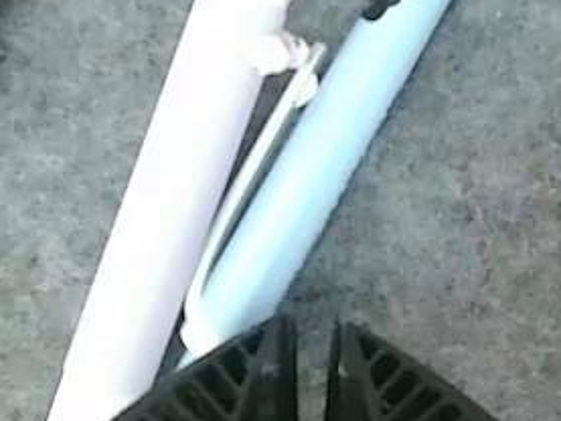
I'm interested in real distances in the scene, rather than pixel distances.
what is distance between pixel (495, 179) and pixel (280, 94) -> Around 3.5 centimetres, point to point.
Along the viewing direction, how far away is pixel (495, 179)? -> I'd estimate 13.8 centimetres.
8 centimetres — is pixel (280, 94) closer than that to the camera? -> No
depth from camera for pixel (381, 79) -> 12.9 centimetres.
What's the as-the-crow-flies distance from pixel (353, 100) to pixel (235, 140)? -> roughly 1.8 centimetres
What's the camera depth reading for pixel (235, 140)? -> 12.3 centimetres or so.
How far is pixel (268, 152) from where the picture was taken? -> Maybe 13.3 centimetres.
